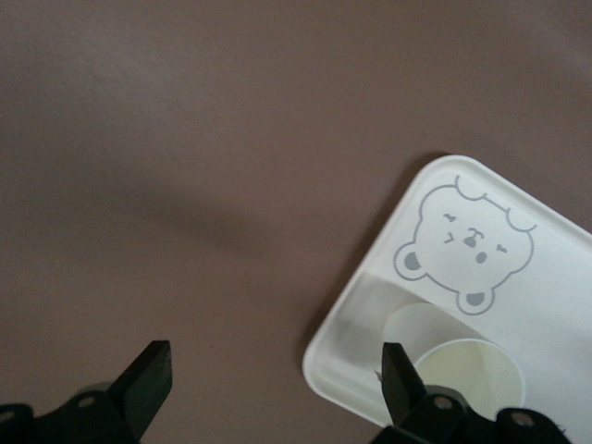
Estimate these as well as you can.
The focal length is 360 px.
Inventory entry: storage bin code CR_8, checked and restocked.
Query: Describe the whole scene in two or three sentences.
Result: A white tray with rounded corners and a grey line drawing of a bear's face lies on a plain brown surface, partly out of view at the right. A pale cup stands on the tray near the bottom of the photo. Two black gripper fingers reach in from the bottom edge.
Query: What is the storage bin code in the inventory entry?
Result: The storage bin code is CR_8.
Query: Pick the farther one: the surface at x=42, y=425 or the tray at x=545, y=277.
Result: The tray at x=545, y=277
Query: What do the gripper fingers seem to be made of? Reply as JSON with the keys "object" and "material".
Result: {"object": "gripper fingers", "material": "black plastic or metal"}
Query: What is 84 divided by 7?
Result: 84 divided by 7 is 12.
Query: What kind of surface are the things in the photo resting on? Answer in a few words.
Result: A plain brown surface
